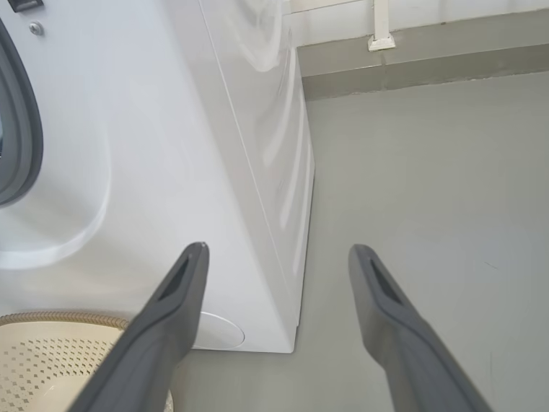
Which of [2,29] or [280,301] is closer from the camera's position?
[2,29]

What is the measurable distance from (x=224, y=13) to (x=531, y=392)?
45.5 centimetres

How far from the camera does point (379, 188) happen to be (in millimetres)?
629

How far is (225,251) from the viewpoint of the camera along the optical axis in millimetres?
305

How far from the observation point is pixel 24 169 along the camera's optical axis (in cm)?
29.3

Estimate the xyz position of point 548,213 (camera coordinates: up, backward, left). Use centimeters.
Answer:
(-1.2, -50.7, -39.8)

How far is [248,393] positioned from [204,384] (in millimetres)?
59

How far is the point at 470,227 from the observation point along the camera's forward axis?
52.2cm

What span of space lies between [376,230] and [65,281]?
433 mm

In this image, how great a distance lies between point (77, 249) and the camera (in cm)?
33.5

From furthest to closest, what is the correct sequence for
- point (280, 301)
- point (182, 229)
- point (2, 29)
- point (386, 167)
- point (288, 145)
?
point (386, 167), point (288, 145), point (280, 301), point (182, 229), point (2, 29)

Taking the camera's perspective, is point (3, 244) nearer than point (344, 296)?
Yes

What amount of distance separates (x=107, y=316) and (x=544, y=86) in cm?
92.7

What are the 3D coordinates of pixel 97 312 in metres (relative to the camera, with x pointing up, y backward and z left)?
(-0.129, -0.418, 0.213)

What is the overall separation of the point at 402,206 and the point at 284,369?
0.323 metres

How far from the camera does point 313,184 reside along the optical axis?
0.664m

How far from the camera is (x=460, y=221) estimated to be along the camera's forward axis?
1.753 feet

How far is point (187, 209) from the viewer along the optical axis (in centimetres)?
27.6

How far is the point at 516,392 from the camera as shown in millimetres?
357

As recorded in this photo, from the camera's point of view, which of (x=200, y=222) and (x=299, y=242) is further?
(x=299, y=242)

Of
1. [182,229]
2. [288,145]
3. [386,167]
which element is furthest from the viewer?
[386,167]

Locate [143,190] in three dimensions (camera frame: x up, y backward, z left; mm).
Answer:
(12, -267, 100)
